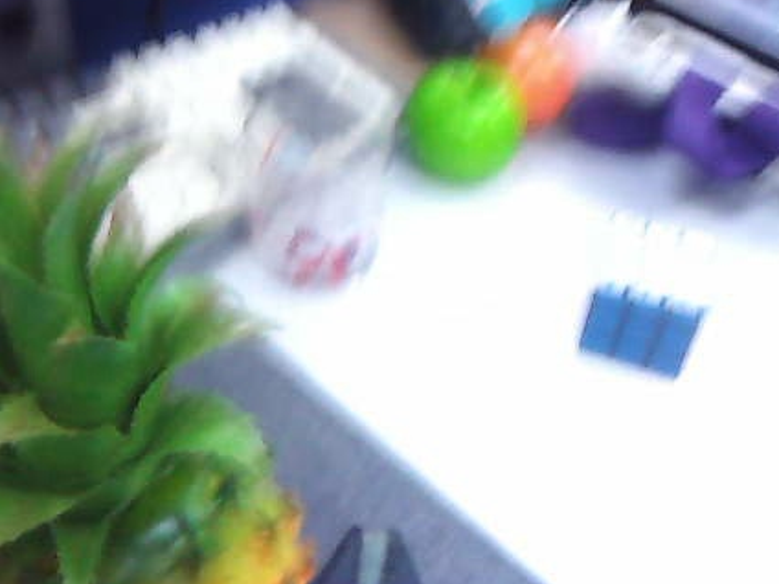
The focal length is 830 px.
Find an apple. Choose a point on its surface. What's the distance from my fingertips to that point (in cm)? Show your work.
Where the fingertips would meet: at (373, 542), depth ≈ 9.5 cm
Apple: at (465, 109), depth ≈ 51.8 cm
Forward = object depth - fingertip depth = 51.8 - 9.5 = 42.3 cm
Right of the fingertips ≈ 1.6 cm
Down from the fingertips ≈ -10.0 cm
Distance = √(forward² + right² + down²) = √(42.3² + 1.6² + (-10.0)²) = 43.5 cm
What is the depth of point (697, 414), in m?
0.432
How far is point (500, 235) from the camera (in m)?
0.523
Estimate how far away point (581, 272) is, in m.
0.505
